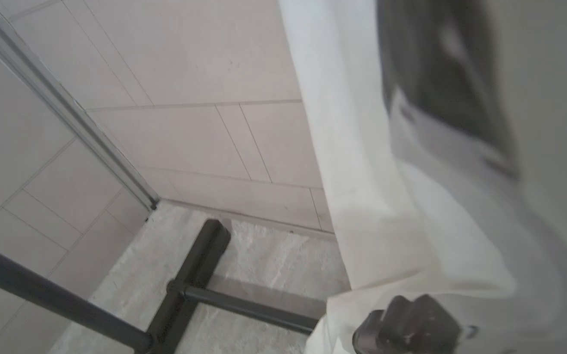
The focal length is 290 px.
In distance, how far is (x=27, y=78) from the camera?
46.5cm

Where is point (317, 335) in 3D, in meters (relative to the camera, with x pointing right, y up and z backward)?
(0.038, -0.168, -0.307)

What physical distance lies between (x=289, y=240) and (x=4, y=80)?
48.5 centimetres

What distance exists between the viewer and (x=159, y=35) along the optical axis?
32.3 cm

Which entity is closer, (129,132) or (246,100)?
(246,100)

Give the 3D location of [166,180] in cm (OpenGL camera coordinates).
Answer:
(-22.1, -1.0, -54.8)

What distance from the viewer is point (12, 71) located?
45.4cm

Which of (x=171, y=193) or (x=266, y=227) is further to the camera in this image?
(x=171, y=193)

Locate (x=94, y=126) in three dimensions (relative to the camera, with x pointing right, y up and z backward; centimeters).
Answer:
(-33.5, 8.0, -52.3)

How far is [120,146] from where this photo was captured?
0.53m

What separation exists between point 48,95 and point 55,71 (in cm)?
5.4

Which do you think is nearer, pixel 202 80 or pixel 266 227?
pixel 202 80

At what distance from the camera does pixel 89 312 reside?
291mm

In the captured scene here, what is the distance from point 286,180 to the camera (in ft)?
1.29

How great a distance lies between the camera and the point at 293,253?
1.380 ft

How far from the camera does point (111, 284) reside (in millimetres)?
503

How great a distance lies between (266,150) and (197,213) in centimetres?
25.0

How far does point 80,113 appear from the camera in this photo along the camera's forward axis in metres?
0.51

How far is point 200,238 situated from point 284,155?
0.19 metres

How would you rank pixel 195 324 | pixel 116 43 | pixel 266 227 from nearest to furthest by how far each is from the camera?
pixel 116 43 < pixel 195 324 < pixel 266 227

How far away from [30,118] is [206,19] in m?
0.40

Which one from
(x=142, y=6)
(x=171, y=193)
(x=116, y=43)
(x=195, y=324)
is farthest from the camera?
(x=171, y=193)

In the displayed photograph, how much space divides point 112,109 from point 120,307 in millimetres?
300
